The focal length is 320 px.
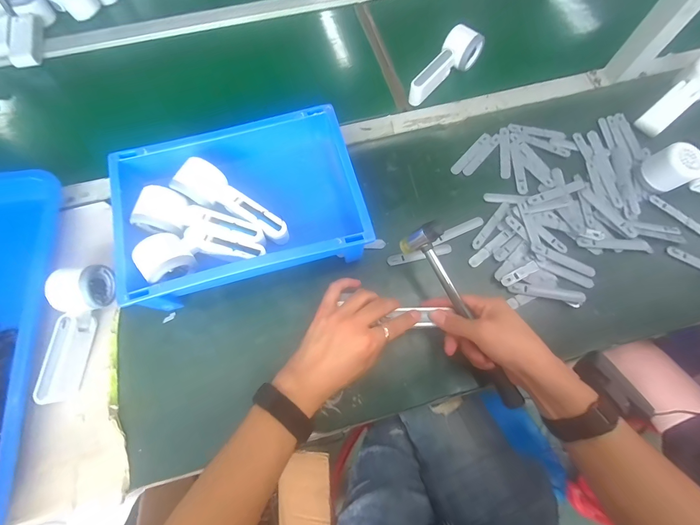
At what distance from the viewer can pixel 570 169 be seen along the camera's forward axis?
0.509 m

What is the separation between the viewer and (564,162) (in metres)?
0.513

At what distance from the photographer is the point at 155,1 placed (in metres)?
0.689

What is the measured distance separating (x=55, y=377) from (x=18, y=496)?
0.435ft

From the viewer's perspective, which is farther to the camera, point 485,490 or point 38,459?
point 485,490

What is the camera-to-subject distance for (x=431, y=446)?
0.498m

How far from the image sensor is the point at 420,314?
0.394 metres

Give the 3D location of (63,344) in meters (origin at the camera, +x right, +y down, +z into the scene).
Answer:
(-0.350, 0.100, 0.389)

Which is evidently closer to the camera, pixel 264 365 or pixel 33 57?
pixel 264 365

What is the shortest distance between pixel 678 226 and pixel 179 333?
74.0 cm

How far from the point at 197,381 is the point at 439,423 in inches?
14.12

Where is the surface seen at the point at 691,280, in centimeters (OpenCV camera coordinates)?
(48.3, 2.4, 45.1)

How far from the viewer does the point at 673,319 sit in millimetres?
458

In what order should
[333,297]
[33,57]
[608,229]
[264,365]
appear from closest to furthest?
1. [333,297]
2. [264,365]
3. [608,229]
4. [33,57]

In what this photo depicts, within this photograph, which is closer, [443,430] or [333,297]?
[333,297]

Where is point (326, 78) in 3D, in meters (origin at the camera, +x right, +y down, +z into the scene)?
(-0.054, -0.417, 0.719)

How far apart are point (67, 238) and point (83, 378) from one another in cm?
21.6

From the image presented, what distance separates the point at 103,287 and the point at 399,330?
396 millimetres

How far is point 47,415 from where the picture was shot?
38.7 cm

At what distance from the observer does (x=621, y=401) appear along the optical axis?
1.068ft

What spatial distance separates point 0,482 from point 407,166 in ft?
2.117

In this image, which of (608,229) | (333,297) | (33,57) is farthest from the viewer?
(33,57)

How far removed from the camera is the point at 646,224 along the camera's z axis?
1.563ft
